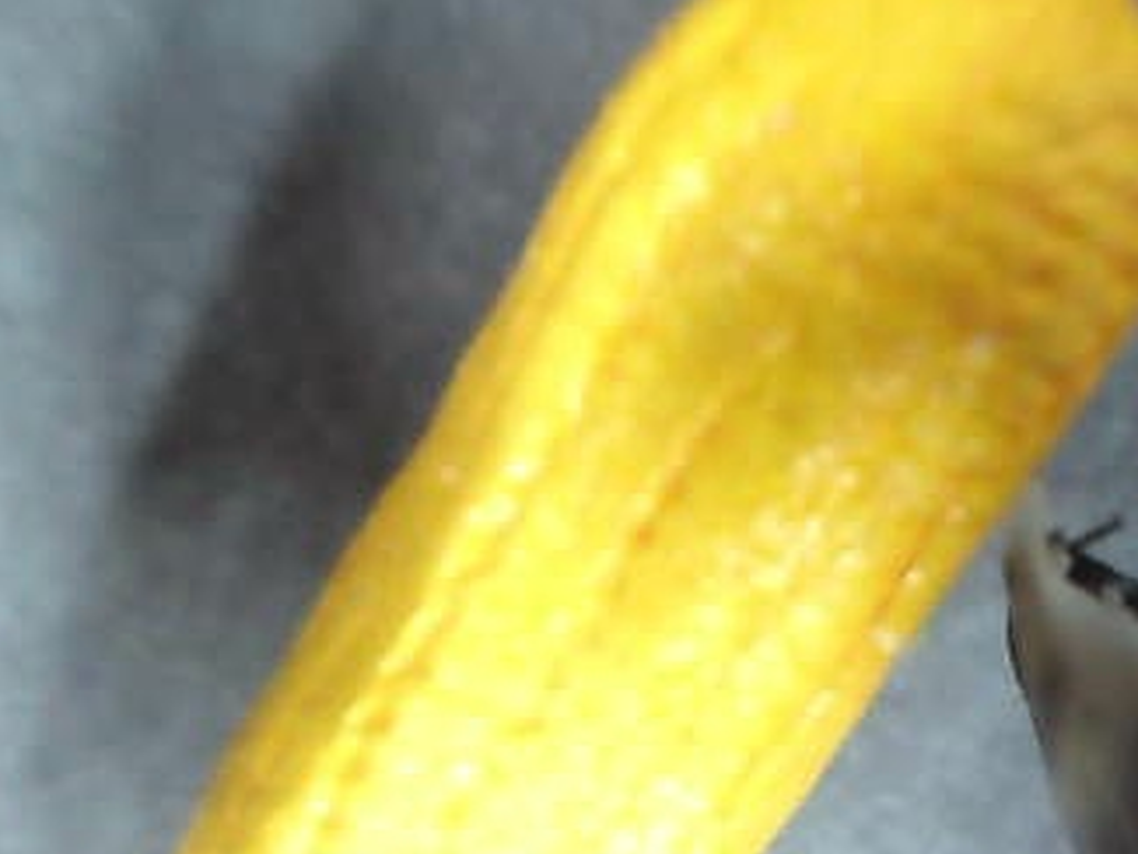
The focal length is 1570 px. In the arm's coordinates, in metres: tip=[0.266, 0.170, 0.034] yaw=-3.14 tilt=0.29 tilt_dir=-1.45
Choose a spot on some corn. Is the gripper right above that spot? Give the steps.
Corn: at (698, 551)
Going straight down, the gripper lands at: (510, 643)
Offset right in the image ≈ 0.013 m
Offset up in the image ≈ 0.010 m
Image right, in the arm's axes = (cos(yaw), sin(yaw)) = (cos(-3.14), sin(-3.14)) = (-1.000, -0.002)
Image up, in the arm's axes = (-sin(yaw), cos(yaw)) = (0.002, -1.000)
Move = offset right × image right + offset up × image up = 0.013 × (-1.000, -0.002) + 0.010 × (0.002, -1.000) = (-0.013, -0.010) m
New position = tip + move = (0.266, 0.170) + (-0.013, -0.010) = (0.253, 0.160) m
Distance to move = √((-0.013)² + (-0.010)²) = 0.016 m
Lined up (within 0.02 m)? 0.016 < 0.02, so yes
